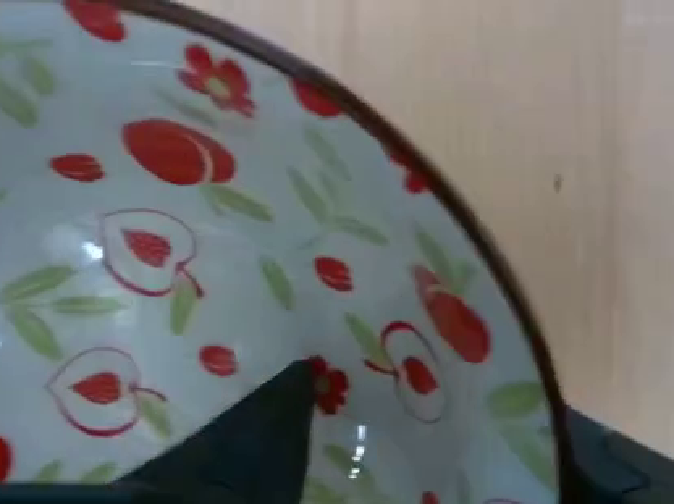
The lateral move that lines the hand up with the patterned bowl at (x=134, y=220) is 5.6 cm to the left.
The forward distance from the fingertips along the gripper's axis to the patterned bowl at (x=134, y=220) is 1.8 cm.
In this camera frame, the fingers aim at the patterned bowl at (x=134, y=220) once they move up.
